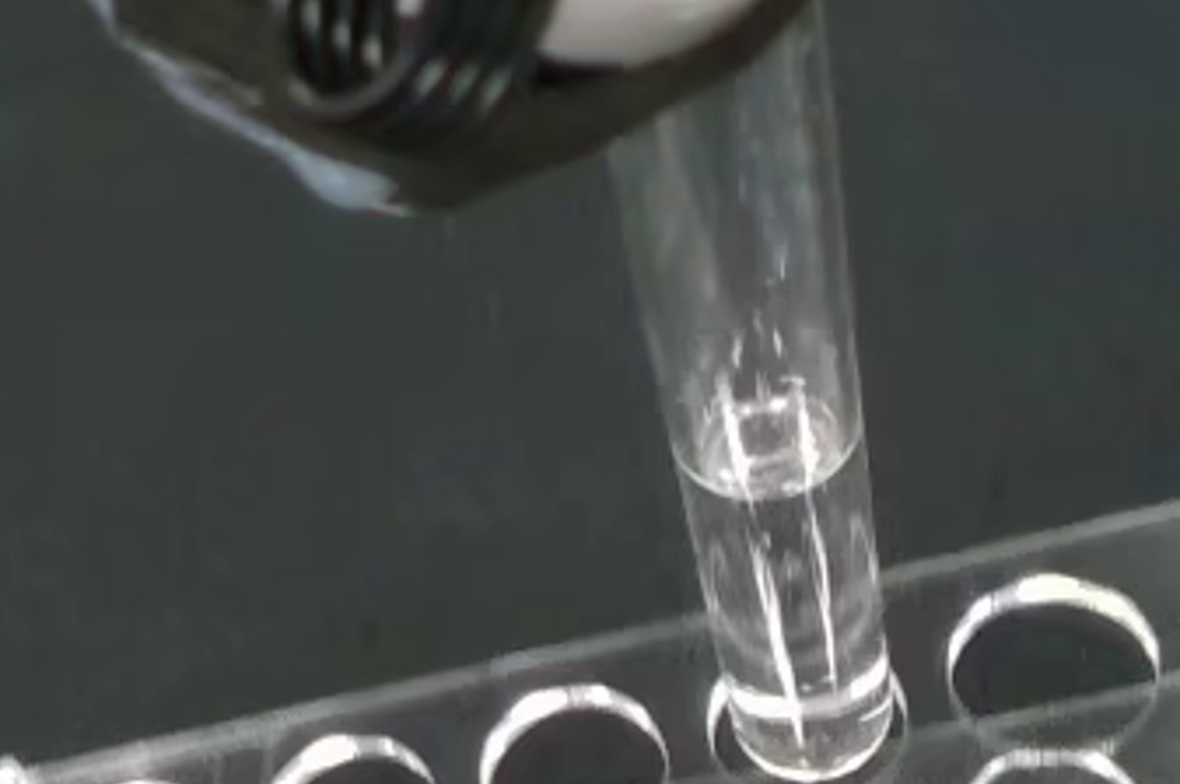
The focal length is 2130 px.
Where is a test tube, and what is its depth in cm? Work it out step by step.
Position in the image: (761, 435)
Edge pixels: (660, 402), (859, 381)
Size in pixels = sqrt((859 - 660)^2 + (402 - 381)^2) = 200 px
Physical size: about 1.6 cm
Distance from the camera = focal length * physical size / size in pixels = 2130 * 1.6 / 200 = 17.0 cm
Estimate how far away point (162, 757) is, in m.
0.236
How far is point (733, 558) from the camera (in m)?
0.189
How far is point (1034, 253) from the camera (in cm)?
32.8
